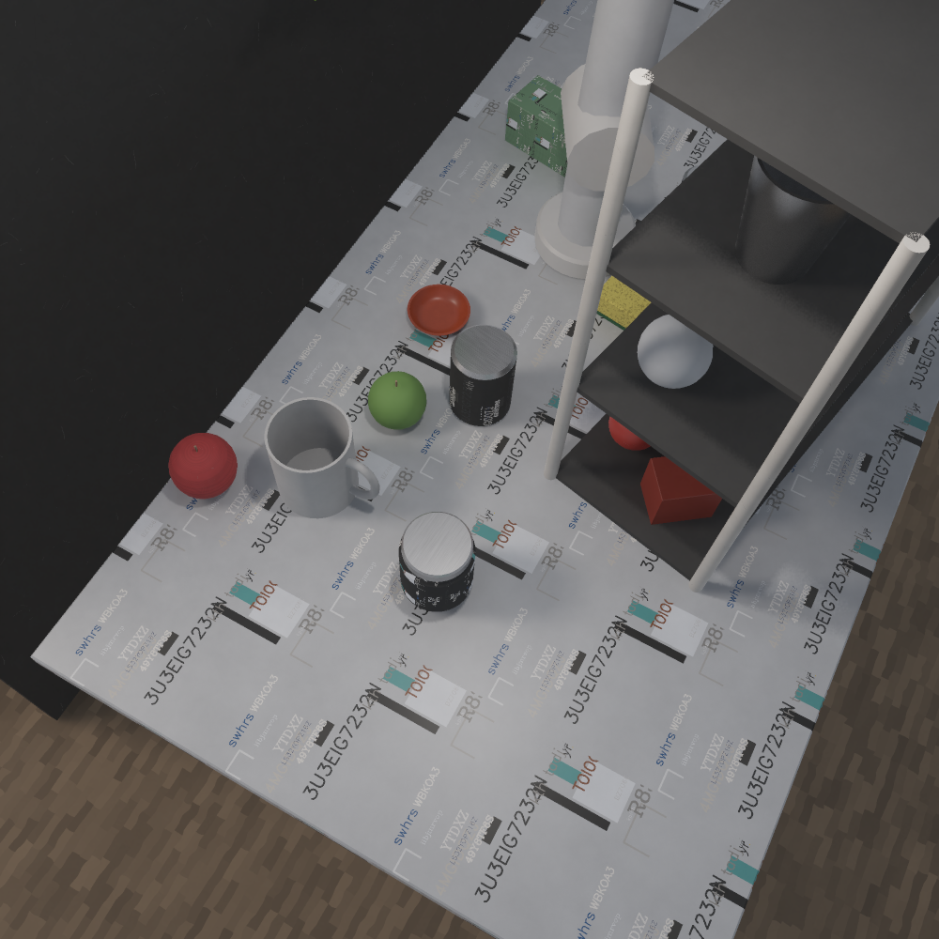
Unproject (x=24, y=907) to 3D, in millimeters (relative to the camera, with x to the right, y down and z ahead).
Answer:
(-741, 730, 1678)

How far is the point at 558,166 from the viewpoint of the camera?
1.378 meters

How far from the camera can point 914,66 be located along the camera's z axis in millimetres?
680

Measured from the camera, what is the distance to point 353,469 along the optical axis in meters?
1.061

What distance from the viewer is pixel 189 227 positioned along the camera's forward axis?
1.489 metres

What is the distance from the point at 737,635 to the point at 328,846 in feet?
3.170

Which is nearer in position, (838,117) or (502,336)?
(838,117)

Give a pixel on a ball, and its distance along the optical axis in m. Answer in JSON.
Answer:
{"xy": [673, 353], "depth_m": 0.941}

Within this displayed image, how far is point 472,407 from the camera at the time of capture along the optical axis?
3.794 ft

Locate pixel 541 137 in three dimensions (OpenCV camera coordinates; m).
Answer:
(0.097, -0.448, 1.359)

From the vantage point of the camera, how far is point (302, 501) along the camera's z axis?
109.7cm

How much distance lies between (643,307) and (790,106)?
584 millimetres

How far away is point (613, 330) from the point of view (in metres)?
1.268

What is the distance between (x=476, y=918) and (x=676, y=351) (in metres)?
0.564

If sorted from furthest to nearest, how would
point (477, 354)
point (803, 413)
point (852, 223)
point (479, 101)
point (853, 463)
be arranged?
point (479, 101) > point (853, 463) > point (477, 354) > point (852, 223) > point (803, 413)

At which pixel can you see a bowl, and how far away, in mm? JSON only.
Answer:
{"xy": [438, 310], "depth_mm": 1268}

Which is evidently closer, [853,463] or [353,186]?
[853,463]

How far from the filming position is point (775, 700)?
3.458 feet

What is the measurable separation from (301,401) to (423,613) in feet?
0.861
